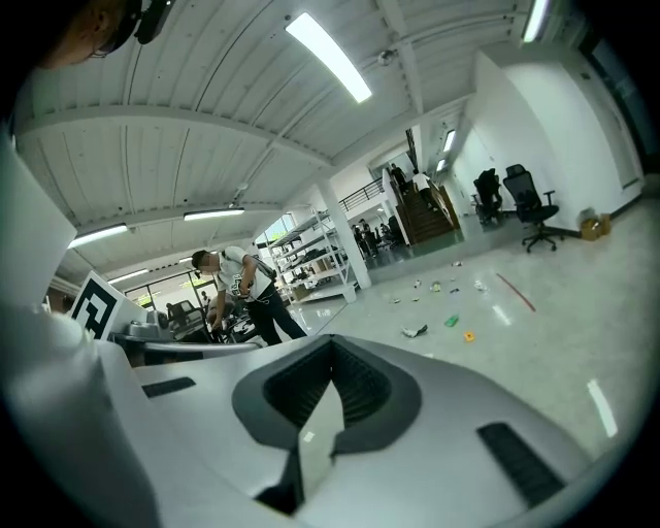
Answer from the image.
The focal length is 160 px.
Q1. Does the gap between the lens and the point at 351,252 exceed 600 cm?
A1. no

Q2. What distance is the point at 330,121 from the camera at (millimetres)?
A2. Approximately 1903 mm.

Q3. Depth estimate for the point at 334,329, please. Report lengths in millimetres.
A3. Maybe 1986 mm.

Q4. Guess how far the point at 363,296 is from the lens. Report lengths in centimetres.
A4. It's 280.8 cm away.

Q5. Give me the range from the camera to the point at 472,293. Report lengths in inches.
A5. Close to 50.7 in.

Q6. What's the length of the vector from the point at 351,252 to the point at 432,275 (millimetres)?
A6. 1660 mm

